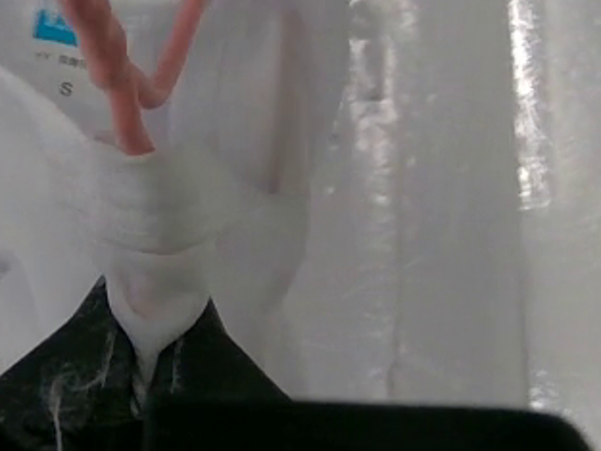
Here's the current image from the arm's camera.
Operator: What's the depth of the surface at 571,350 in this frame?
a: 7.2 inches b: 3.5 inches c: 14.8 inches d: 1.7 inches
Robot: c
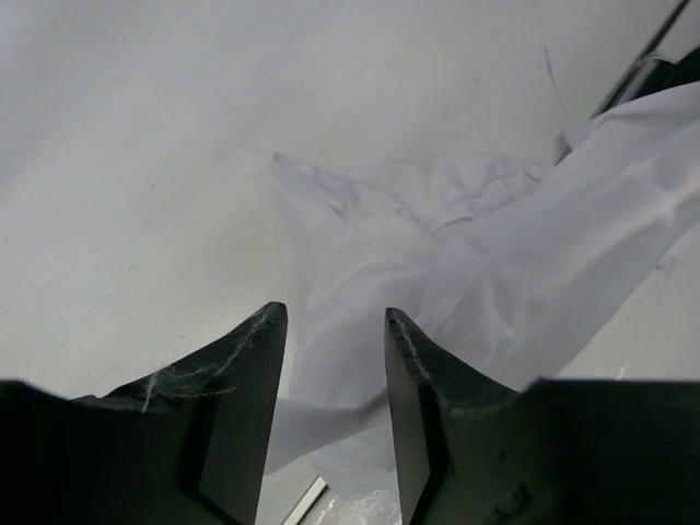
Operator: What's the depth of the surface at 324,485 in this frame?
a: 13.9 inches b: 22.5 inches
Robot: a
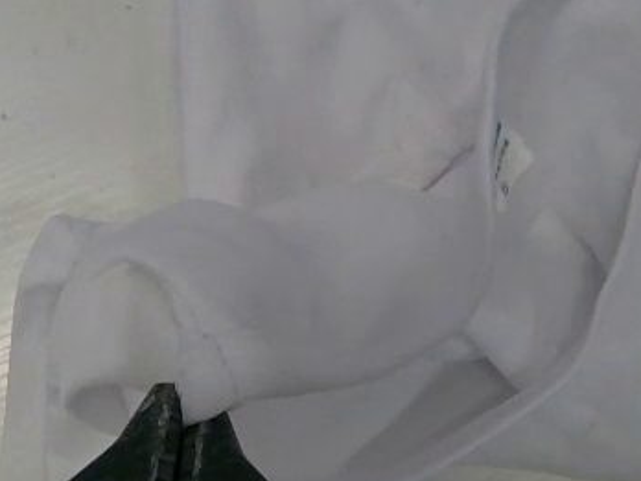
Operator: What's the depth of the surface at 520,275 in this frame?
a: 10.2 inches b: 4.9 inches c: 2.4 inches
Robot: a
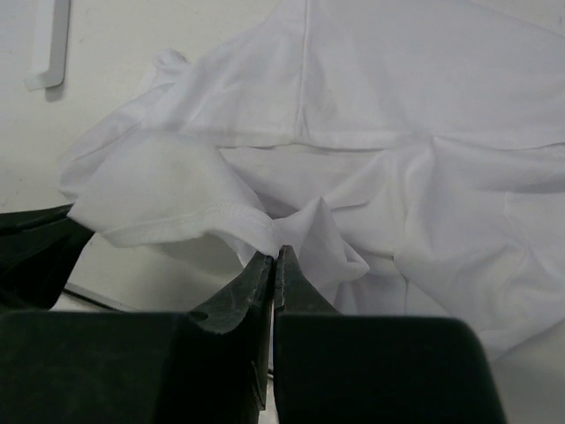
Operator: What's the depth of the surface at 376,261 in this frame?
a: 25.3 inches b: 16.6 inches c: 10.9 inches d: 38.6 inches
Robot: c
